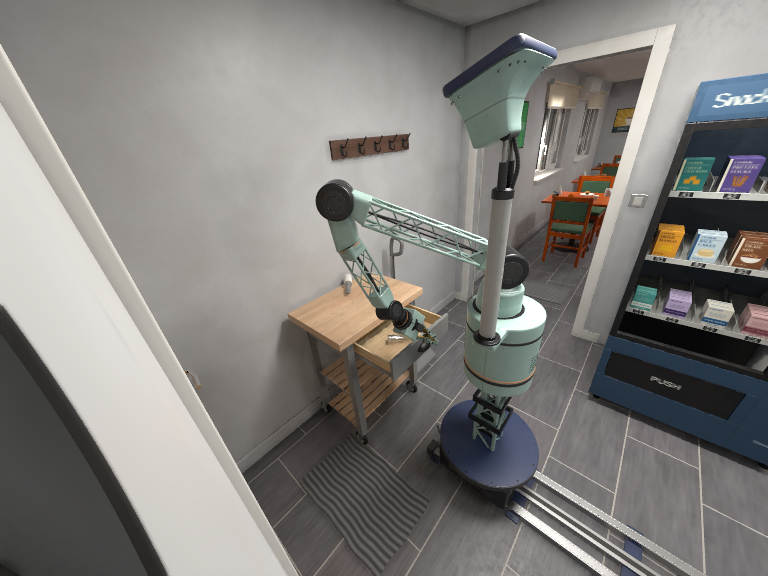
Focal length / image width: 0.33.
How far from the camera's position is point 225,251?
4.312 ft

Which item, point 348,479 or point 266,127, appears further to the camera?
point 348,479

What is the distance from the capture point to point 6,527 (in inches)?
9.44

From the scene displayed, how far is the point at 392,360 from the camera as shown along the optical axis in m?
1.26

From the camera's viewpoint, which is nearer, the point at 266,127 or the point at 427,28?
the point at 266,127

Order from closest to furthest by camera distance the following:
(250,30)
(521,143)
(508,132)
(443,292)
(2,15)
(508,132) < (2,15) < (250,30) < (443,292) < (521,143)

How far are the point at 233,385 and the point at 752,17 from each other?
10.466ft

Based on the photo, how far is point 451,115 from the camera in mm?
2330

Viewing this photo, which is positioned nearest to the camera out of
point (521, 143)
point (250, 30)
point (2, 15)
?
point (2, 15)

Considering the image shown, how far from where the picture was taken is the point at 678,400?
5.189 ft

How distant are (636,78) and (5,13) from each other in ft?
31.27

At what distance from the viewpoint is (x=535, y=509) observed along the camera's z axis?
55.82 inches

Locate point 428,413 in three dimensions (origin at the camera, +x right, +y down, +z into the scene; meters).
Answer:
(0.309, 0.872, 1.955)

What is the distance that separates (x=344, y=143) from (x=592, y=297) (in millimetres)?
2248

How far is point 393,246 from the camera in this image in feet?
7.28

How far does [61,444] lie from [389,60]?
2.15 metres

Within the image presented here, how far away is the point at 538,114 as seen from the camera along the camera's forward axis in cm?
373.8

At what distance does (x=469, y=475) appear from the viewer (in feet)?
4.40

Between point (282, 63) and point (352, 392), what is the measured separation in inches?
64.87

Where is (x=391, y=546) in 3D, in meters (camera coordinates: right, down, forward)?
(0.035, 1.220, 1.329)

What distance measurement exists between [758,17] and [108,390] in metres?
2.61

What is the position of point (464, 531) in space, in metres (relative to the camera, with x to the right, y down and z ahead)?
(0.390, 1.179, 1.364)

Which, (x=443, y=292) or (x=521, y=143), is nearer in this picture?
(x=443, y=292)
